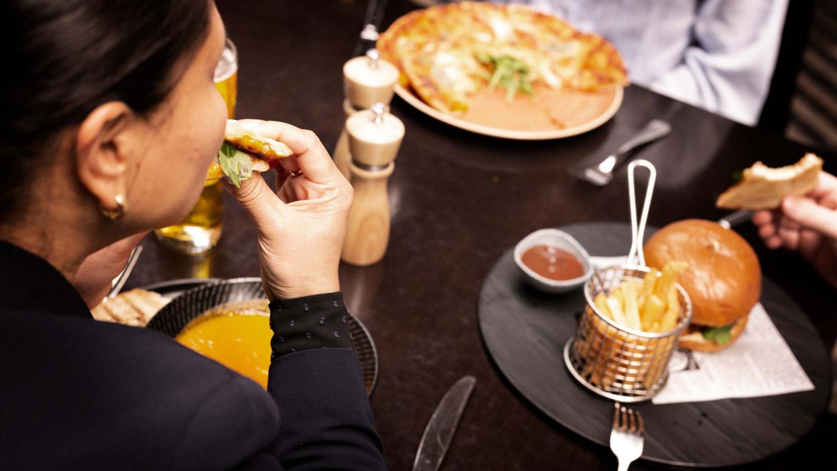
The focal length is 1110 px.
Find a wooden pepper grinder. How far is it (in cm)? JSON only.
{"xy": [371, 182], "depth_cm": 93.8}
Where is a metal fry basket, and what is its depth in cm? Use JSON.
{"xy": [617, 343], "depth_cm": 85.3}
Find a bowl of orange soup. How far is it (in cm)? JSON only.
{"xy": [240, 328], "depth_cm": 83.3}
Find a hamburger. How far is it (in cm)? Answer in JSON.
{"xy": [709, 280], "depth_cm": 91.2}
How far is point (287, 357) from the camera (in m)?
0.75
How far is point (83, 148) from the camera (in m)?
0.60
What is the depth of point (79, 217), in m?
0.64
